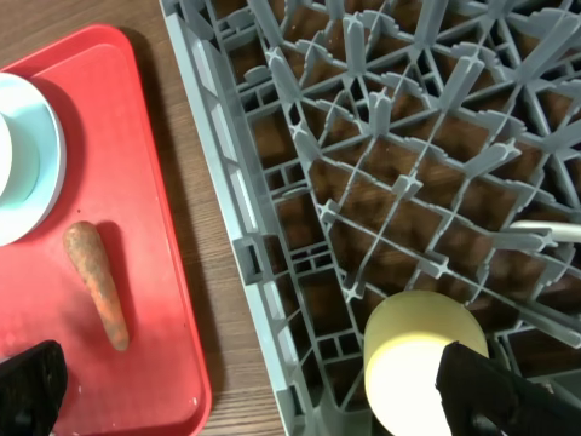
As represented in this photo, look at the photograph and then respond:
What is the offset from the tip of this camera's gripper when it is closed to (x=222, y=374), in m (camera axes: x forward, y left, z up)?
(0.253, 0.052, -0.106)

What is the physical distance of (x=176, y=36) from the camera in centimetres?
26.0

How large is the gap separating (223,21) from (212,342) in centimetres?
28.6

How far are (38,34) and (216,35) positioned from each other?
22.3 centimetres

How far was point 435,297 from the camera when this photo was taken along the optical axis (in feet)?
0.851

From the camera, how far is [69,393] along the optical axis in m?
0.377

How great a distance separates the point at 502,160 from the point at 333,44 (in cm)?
17.0

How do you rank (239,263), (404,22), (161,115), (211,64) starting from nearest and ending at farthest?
(239,263)
(211,64)
(404,22)
(161,115)

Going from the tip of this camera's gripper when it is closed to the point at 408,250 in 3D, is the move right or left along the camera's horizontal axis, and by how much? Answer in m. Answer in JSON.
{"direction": "right", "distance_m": 0.100}

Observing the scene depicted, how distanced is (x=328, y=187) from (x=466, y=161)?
4.17 inches

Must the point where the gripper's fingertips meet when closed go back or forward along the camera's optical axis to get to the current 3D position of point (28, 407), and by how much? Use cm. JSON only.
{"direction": "back", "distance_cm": 1.9}

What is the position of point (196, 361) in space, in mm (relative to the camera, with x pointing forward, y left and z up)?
(351, 86, -131)

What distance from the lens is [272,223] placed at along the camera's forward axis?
321mm

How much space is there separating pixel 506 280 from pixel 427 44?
0.185 metres

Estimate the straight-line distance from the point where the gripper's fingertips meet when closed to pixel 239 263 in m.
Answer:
0.154

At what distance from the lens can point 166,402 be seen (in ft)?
1.168

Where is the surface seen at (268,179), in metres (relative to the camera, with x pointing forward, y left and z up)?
(0.337, 0.020, 0.033)

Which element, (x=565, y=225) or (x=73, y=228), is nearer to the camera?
(x=565, y=225)

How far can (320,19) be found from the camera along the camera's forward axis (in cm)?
33.7

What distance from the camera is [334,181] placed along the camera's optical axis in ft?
1.088

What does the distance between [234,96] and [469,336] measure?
0.245 meters

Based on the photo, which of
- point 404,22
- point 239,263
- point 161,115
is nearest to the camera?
point 239,263

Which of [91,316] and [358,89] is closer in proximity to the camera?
[358,89]

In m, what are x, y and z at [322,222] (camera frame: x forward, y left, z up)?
(0.322, -0.025, -0.003)

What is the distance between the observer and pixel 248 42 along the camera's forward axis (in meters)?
0.349

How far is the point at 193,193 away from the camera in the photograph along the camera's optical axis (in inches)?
14.12

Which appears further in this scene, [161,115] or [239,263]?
[161,115]
